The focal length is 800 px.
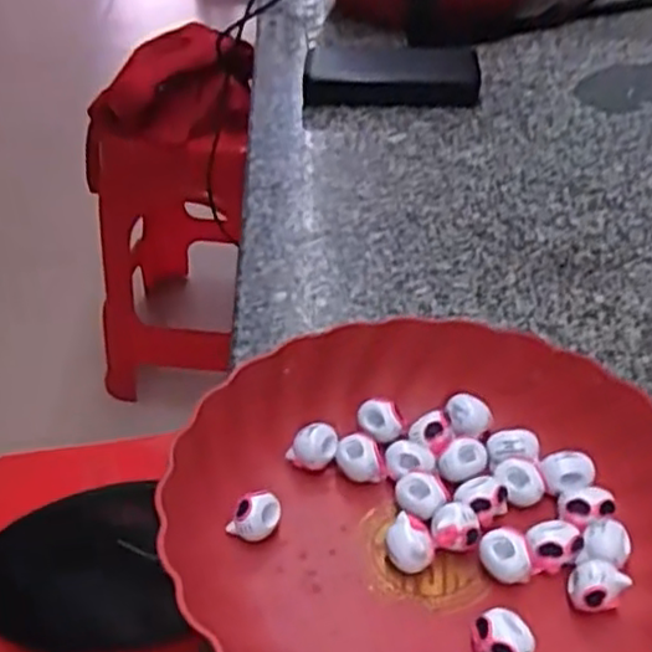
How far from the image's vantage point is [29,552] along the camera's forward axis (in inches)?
24.04

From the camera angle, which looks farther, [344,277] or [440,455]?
[344,277]

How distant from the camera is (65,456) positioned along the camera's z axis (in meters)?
0.799

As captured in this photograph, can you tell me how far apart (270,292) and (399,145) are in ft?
0.834

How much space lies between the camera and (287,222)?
25.19 inches

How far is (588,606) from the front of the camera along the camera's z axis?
1.135 feet

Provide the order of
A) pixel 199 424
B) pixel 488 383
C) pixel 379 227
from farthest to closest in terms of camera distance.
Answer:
pixel 379 227 → pixel 488 383 → pixel 199 424

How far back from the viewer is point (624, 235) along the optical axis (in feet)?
2.085

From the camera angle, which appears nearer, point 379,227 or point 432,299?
point 432,299

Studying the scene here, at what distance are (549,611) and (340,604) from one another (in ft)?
0.314

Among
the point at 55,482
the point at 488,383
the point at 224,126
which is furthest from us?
the point at 224,126

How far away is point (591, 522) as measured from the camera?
37.9cm

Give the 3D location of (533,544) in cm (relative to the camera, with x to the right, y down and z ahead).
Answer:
(9.6, 10.3, 36.7)

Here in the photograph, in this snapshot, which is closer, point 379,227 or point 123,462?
point 379,227

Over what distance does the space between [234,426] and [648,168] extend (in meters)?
0.471

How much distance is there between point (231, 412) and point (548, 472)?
0.165 meters

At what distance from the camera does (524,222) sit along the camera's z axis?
2.126ft

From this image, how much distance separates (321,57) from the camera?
33.13 inches

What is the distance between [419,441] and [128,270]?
64.56 inches

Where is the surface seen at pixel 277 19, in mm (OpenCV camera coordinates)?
(-64, -354, 1045)

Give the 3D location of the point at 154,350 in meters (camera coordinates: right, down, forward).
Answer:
(-0.347, 0.055, 1.599)

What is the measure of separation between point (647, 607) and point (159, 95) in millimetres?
1253

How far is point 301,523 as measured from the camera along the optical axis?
39.3 cm
